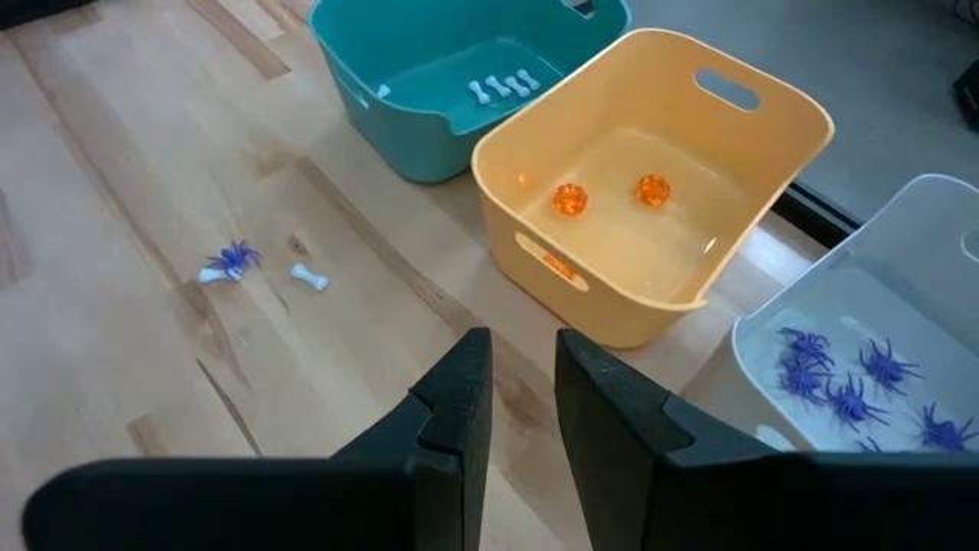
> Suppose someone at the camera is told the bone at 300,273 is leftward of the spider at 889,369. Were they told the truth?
yes
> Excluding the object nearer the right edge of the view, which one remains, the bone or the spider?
the bone
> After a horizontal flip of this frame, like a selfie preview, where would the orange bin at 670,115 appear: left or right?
left
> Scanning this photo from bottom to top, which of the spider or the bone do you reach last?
the bone
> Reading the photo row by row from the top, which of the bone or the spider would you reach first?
the bone
